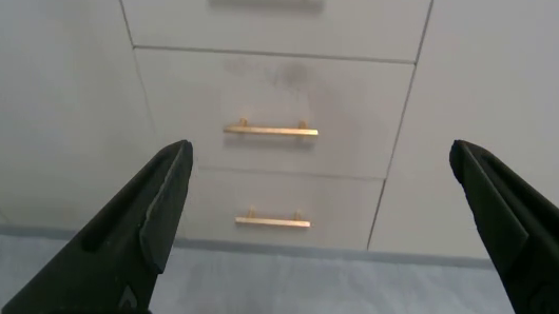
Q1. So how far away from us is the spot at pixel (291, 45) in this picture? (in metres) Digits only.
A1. 0.469

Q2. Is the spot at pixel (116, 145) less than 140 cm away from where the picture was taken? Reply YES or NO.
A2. YES

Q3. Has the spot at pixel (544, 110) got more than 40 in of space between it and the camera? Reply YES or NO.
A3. NO

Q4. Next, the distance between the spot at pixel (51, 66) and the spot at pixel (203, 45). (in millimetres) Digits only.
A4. 238

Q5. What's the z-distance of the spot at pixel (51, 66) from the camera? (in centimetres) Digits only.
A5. 52.5

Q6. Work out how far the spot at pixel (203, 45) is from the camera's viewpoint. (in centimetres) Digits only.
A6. 48.0

